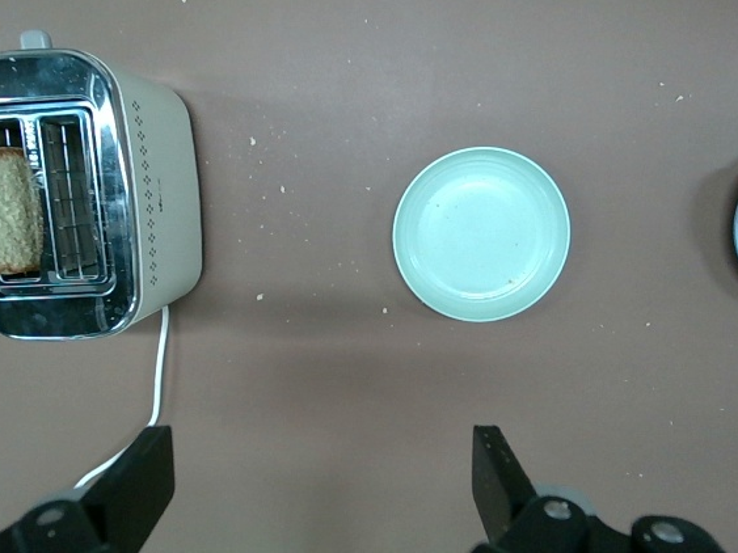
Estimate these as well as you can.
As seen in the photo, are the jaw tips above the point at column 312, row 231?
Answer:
no
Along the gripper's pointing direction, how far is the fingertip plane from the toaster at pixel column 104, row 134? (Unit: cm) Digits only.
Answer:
26.5
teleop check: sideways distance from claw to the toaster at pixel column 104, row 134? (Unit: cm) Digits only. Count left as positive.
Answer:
19.9
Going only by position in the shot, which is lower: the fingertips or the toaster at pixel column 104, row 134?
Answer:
the fingertips
